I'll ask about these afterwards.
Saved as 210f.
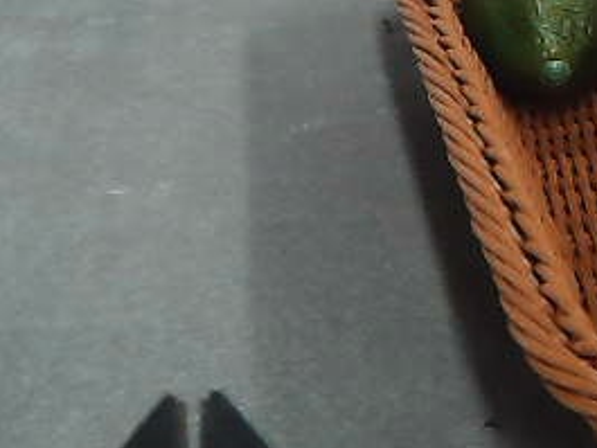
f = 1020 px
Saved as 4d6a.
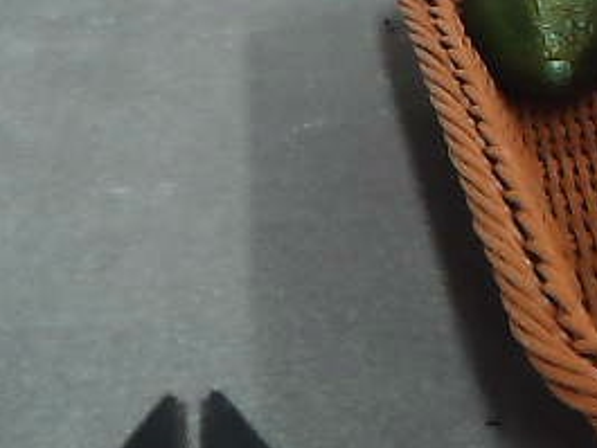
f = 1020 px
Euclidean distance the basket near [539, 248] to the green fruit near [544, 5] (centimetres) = 14.8
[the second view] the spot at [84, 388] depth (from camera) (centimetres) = 29.0
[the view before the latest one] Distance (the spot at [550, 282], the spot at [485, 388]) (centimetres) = 7.1
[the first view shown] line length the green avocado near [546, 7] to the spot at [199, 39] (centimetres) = 17.5
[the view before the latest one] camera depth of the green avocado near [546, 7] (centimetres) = 35.4
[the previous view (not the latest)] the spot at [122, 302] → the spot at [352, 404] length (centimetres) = 8.2
